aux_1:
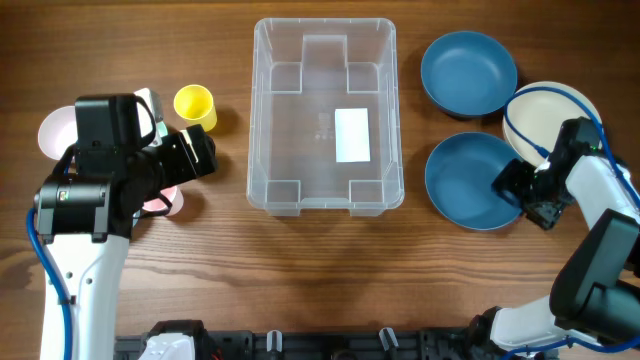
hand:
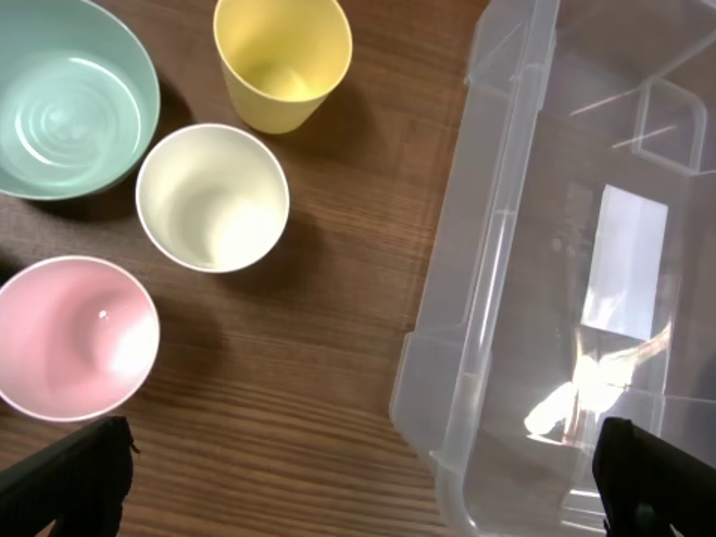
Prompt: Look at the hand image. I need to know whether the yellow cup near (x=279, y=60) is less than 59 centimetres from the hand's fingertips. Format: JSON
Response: {"value": true}

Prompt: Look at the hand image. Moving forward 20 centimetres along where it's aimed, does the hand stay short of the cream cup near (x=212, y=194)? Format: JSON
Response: {"value": true}

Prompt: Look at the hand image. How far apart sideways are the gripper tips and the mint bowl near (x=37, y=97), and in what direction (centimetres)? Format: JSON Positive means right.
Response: {"right_cm": -21.0}

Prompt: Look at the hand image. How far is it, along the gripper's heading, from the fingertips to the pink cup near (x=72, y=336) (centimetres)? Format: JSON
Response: {"value_cm": 17.6}

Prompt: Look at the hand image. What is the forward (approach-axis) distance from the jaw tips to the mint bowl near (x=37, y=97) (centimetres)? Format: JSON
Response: {"value_cm": 25.1}

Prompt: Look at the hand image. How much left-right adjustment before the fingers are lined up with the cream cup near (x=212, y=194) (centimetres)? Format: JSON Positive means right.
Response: {"right_cm": -10.4}

